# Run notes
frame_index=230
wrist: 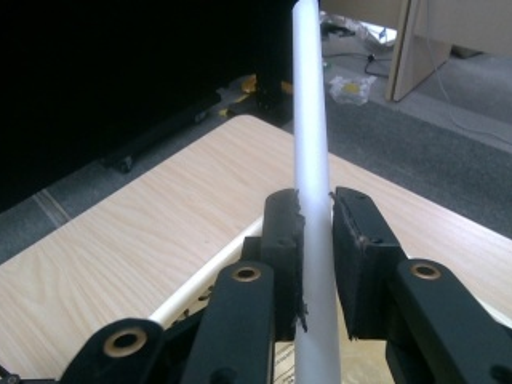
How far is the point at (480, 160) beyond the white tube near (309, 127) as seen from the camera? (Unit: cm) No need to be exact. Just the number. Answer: 120
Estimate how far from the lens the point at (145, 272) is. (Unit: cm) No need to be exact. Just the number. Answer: 37
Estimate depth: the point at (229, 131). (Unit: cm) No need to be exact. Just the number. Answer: 53
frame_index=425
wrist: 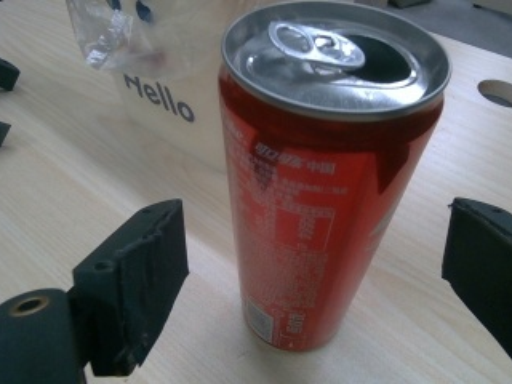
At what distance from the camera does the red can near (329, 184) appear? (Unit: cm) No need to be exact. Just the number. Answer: 8
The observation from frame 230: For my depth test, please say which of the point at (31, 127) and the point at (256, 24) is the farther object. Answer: point at (256, 24)
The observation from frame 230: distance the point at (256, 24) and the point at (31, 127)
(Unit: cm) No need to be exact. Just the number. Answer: 94
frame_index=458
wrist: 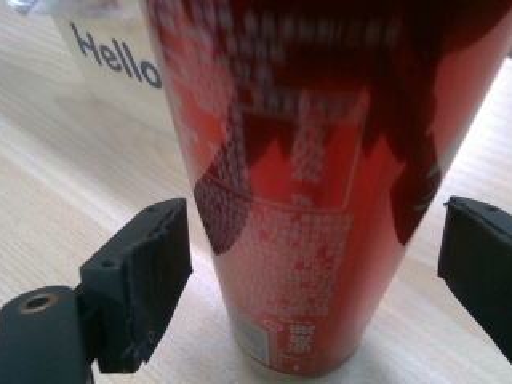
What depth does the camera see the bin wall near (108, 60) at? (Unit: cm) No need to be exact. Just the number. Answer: 20
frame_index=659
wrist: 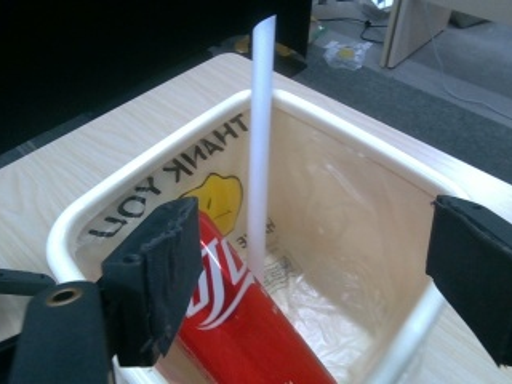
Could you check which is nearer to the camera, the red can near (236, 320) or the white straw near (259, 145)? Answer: red can
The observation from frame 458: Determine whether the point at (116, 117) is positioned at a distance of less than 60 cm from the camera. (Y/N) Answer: Y
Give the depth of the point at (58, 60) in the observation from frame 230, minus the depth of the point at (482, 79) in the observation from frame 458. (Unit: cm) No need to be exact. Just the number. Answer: 107
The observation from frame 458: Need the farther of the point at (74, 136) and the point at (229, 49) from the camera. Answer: point at (74, 136)
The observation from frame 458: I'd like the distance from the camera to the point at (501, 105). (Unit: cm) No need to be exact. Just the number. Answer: 23
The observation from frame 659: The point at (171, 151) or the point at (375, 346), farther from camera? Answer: point at (375, 346)
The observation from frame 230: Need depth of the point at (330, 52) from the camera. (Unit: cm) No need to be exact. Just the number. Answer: 206
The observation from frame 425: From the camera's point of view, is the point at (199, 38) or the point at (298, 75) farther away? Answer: point at (199, 38)
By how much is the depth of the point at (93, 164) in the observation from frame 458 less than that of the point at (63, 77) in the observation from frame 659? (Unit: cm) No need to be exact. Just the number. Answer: 103
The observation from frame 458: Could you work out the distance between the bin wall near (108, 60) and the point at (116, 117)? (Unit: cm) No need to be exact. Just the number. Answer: 5
